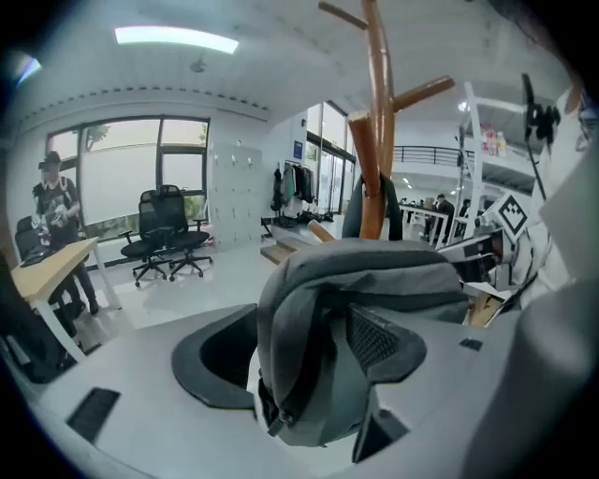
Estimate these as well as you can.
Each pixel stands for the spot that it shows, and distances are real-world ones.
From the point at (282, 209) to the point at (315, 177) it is 1.9m.
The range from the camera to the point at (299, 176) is 3.0m.
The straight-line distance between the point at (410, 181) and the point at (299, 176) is 6.0m.
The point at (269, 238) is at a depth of 3.0m.
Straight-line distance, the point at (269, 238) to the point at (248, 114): 2.6m.
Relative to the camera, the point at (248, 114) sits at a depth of 2.1m.
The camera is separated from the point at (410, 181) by 5.6m.
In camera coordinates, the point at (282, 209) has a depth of 3.1m.
